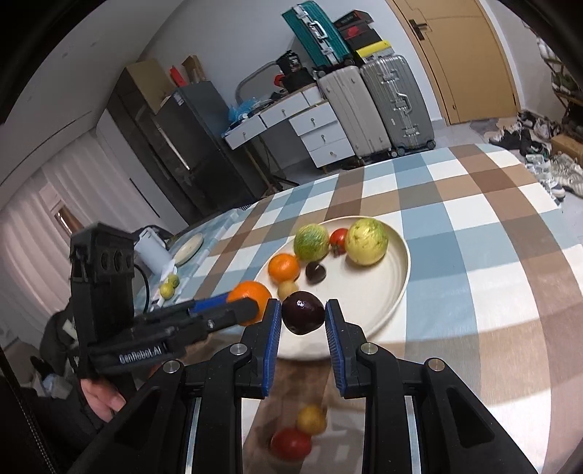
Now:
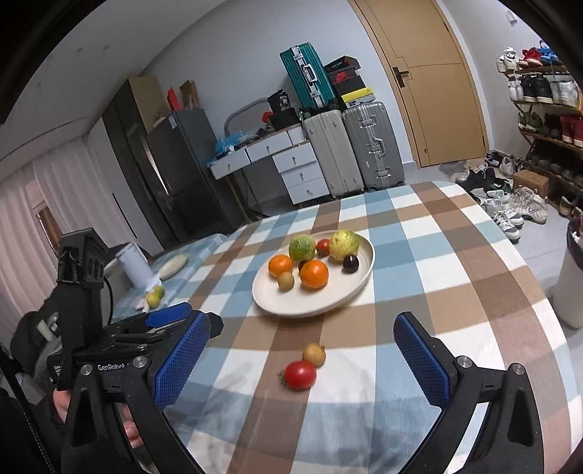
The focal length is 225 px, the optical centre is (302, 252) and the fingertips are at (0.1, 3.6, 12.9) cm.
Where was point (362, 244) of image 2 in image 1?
[391, 239]
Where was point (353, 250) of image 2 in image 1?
[380, 250]
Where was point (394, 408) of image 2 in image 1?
out of view
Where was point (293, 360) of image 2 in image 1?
[287, 424]
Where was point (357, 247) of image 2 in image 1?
[385, 244]
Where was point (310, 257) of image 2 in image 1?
[321, 256]
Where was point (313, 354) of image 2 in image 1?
[309, 423]
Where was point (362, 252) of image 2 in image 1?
[392, 250]
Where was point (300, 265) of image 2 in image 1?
[308, 267]
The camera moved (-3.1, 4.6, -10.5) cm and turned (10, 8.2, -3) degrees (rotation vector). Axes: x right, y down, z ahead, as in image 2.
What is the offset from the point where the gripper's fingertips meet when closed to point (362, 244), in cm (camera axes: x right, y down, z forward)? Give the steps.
In image 1: (391, 239)
Lens distortion: small
With the camera's turn undone = (391, 239) rotated by (-10, -8.2, 3) degrees = (355, 282)
Disparity in y = 282 - 244 = 38 px
Pixels from centre = 282 - 252 = 30 px
Depth = (focal length × move down - pixels from centre × move ahead) / disparity = (225 × 4.6 - 30 × (-10.5)) / 38 = (1035 - (-315)) / 38 = 1350 / 38 = 35.5 cm
Right of the camera ≈ 9.7 cm
Down from the camera ≈ -1.4 cm
Offset = (right, down, depth) - fingertips = (9.7, -1.4, 35.5) - (0.1, 3.6, 12.9) = (9.6, -5.0, 22.6) cm
Between the fingers? no
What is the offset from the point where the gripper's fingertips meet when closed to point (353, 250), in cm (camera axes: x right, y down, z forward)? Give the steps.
In image 1: (380, 250)
Lens distortion: small
With the camera's turn undone = (380, 250) rotated by (-10, -8.2, 3) degrees = (345, 292)
Disparity in y = 292 - 250 = 42 px
Pixels from centre = 292 - 252 = 40 px
Depth = (focal length × move down - pixels from centre × move ahead) / disparity = (225 × 4.6 - 40 × (-10.5)) / 42 = (1035 - (-420)) / 42 = 1455 / 42 = 34.6 cm
Right of the camera ≈ 8.1 cm
Down from the camera ≈ -0.4 cm
Offset = (right, down, depth) - fingertips = (8.1, -0.4, 34.6) - (0.1, 3.6, 12.9) = (8.0, -4.0, 21.7) cm
Between the fingers? no
